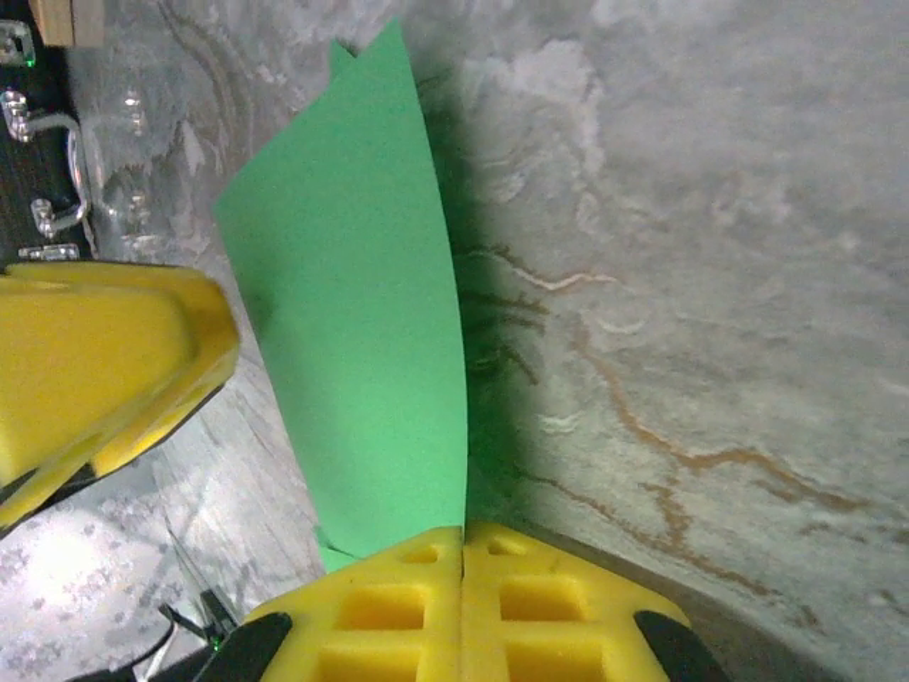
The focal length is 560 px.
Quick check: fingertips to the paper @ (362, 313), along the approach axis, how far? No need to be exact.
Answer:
35 millimeters
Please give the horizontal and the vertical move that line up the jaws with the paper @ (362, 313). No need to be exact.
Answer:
20 millimeters left, then 29 millimeters up
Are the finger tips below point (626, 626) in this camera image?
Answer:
no
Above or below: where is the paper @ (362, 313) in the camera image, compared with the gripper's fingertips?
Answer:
above
